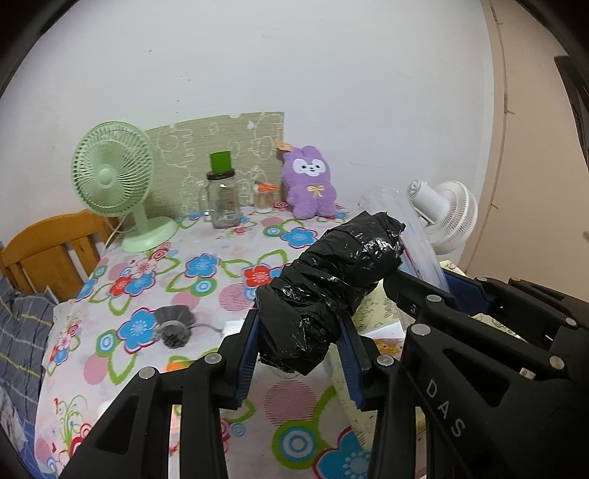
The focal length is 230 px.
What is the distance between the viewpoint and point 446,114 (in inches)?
25.02

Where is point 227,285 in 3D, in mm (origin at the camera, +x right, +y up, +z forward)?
(-119, -46, 372)

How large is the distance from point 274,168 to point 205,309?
0.47 meters

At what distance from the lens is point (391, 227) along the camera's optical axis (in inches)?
4.50

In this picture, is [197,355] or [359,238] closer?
[359,238]

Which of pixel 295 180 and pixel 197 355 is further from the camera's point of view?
pixel 295 180

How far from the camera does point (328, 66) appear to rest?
0.49 m

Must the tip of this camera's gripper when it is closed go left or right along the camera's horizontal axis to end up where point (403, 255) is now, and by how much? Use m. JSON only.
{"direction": "right", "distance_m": 0.059}

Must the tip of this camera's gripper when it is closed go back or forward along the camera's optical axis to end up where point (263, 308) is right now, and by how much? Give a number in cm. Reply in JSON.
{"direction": "back", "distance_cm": 2.4}

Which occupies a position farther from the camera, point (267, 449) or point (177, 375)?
point (267, 449)

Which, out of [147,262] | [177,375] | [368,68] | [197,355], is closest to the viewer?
[177,375]

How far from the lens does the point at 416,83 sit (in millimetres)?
553

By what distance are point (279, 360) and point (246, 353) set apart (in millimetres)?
15

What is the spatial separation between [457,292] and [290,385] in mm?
203

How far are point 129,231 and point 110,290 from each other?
23.2 centimetres

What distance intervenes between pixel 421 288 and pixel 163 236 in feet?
1.86

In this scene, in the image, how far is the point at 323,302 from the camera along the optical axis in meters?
0.10

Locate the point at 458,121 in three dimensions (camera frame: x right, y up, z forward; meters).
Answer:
(0.702, 0.590, 0.661)

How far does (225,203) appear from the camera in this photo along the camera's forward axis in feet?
1.67

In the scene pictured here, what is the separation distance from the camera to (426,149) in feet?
2.35

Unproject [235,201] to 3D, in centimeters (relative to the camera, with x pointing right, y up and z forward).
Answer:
(-15.0, 13.6, 52.6)

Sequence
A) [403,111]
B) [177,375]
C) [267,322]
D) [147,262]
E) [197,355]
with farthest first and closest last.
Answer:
[403,111] → [147,262] → [197,355] → [267,322] → [177,375]

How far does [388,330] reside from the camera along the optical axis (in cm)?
27.6

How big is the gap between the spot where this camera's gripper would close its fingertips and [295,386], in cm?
14.8

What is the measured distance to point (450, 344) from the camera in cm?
5.4

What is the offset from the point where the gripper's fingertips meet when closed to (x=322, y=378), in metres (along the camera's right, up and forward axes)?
(0.030, -0.105, 0.106)

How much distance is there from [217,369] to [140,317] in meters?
0.33
